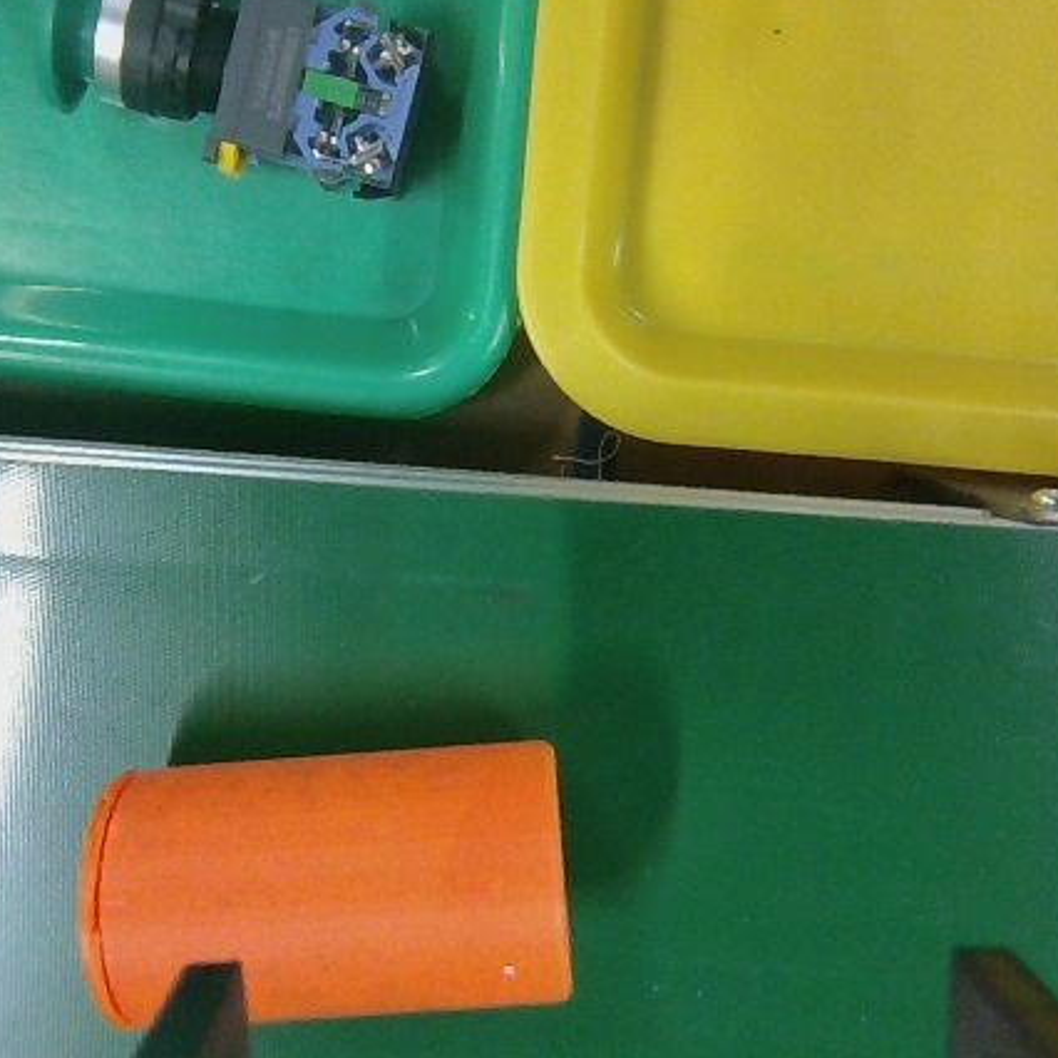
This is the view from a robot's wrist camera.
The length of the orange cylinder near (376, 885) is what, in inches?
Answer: Somewhere around 3.2 in.
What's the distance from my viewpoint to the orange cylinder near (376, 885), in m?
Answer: Approximately 0.191 m.
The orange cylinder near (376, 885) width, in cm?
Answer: It's about 4.4 cm across.
